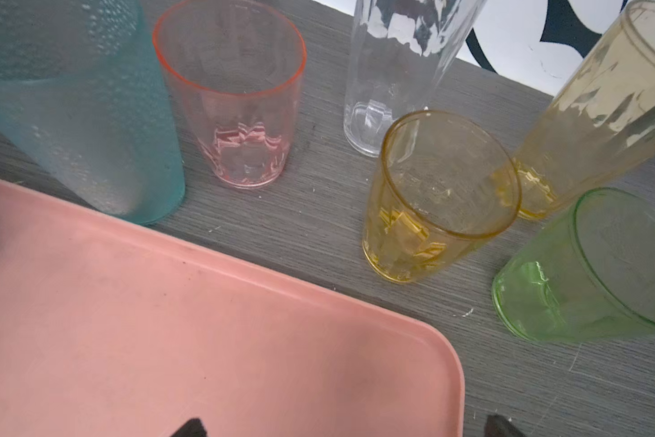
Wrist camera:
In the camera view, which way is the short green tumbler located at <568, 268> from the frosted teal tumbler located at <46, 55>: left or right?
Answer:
right
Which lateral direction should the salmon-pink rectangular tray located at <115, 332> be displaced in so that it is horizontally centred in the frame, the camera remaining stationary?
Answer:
right
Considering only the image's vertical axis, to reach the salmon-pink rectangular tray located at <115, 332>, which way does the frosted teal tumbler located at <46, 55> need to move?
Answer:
down
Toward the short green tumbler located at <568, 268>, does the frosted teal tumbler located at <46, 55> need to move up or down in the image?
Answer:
down
